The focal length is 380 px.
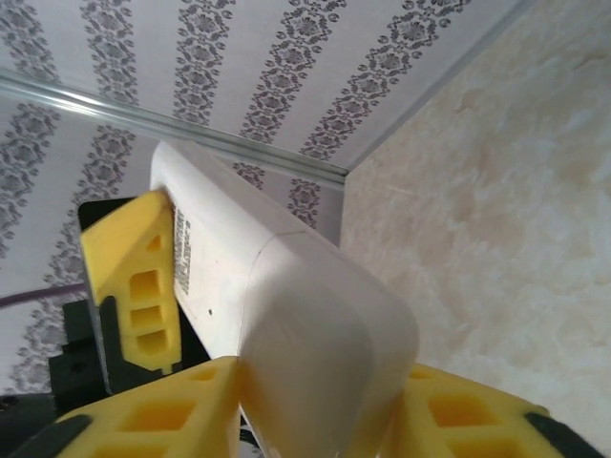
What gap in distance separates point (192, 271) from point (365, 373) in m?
0.070

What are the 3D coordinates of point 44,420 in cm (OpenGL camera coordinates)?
(-13.9, -10.0, -19.7)

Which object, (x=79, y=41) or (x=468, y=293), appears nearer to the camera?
(x=468, y=293)

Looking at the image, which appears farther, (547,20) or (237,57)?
(237,57)

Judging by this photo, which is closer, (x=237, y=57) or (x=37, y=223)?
(x=237, y=57)

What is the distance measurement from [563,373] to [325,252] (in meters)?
0.307

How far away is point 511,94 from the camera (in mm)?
403

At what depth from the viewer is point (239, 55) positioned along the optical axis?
0.587m

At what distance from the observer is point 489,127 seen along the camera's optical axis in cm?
42.6

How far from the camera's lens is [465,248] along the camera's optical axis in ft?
1.377

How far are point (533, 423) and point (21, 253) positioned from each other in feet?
2.521

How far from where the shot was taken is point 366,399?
0.064 m

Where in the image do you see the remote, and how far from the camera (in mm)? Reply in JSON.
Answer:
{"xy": [325, 335], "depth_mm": 65}

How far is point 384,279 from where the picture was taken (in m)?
0.572

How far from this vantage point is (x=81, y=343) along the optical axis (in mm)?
162

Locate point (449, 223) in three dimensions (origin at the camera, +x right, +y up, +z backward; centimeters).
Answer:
(17.5, 1.1, -45.6)

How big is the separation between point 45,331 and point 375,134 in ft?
2.194

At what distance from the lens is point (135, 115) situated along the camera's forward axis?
0.749 metres
